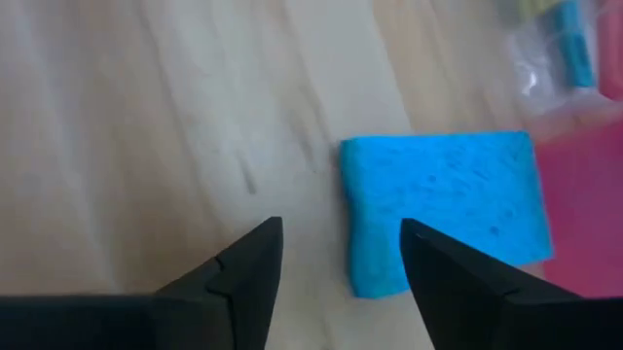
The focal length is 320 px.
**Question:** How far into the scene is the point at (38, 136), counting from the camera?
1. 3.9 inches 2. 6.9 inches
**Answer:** 1. 3.9 inches

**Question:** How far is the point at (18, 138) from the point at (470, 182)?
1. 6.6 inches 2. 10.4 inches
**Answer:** 1. 6.6 inches

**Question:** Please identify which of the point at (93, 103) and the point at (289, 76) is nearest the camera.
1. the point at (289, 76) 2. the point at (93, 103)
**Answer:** 2. the point at (93, 103)

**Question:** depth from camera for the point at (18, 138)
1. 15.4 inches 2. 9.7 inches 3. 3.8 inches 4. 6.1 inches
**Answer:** 3. 3.8 inches

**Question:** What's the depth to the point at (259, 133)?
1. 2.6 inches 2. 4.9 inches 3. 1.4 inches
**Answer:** 2. 4.9 inches

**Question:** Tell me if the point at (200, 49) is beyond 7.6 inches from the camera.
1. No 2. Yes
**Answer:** 1. No

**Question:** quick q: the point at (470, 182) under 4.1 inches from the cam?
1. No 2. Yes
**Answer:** 1. No

